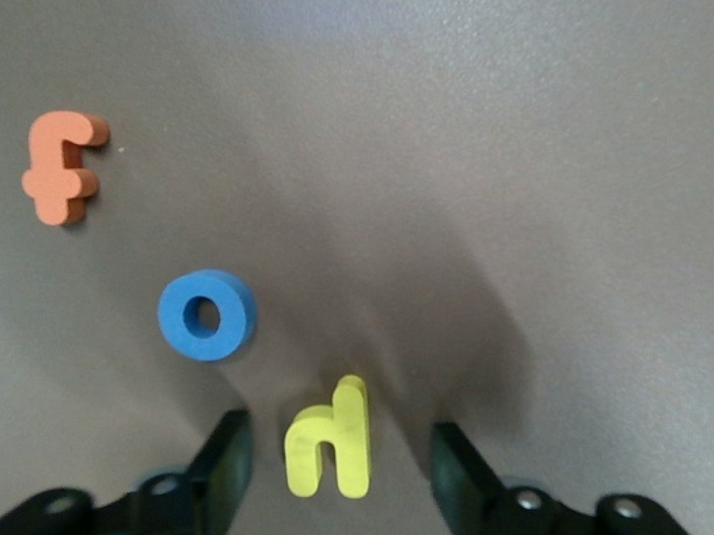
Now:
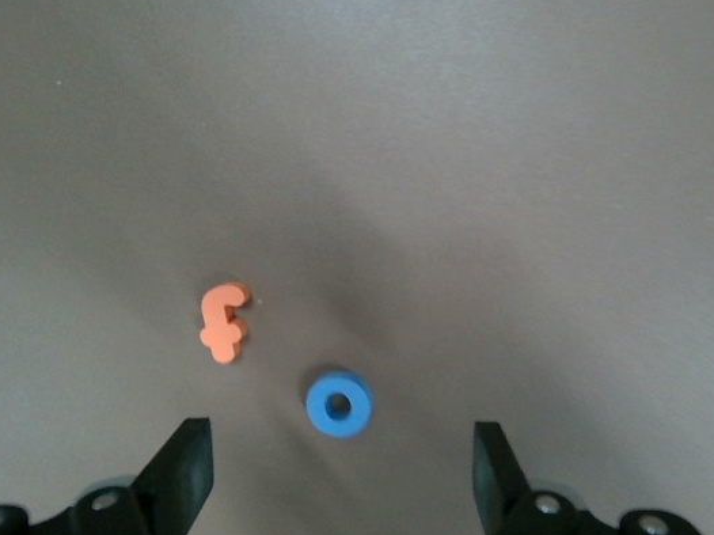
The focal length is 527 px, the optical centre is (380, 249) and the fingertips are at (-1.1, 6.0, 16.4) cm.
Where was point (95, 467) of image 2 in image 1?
out of view
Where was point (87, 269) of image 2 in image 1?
out of view
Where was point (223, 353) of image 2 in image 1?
[52, 211]
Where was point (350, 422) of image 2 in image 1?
[216, 342]
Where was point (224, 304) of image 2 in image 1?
[63, 139]
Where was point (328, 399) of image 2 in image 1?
[191, 304]
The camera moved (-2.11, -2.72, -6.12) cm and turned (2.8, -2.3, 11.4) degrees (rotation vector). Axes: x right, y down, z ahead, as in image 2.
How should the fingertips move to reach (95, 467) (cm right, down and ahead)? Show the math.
Same point in image 1: out of view, so can't triangulate
Depth ≈ 22.6 cm
Right of the camera ≈ -12.4 cm
Down from the camera ≈ 9.5 cm
Offset = (right, down, depth) − fingertips = (-12.4, 9.5, 22.6) − (-1.1, 6.0, 16.4) = (-11.3, 3.5, 6.2) cm
If I closed now, would that point be between the fingertips? no
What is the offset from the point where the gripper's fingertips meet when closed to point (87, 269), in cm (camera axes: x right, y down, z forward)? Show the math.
Same point in image 1: out of view, so can't triangulate
Depth ≈ 21.3 cm
Right of the camera ≈ -12.0 cm
Down from the camera ≈ 0.8 cm
Offset = (right, down, depth) − fingertips = (-12.0, 0.8, 21.3) − (-1.1, 6.0, 16.4) = (-10.9, -5.2, 4.9) cm
If I closed now, would that point be between the fingertips? no
